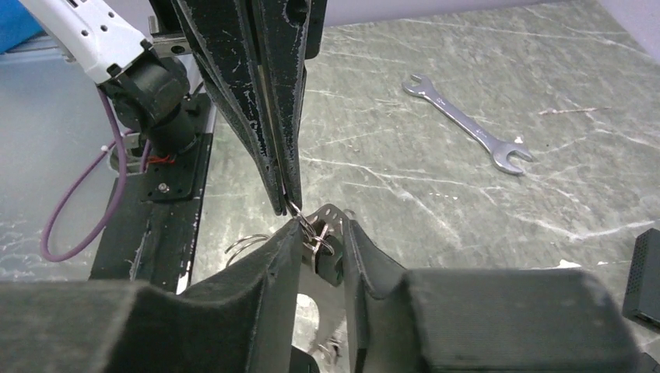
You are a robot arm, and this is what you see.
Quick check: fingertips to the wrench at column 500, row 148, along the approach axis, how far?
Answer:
roughly 9.7 inches
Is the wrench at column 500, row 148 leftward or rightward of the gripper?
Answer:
right
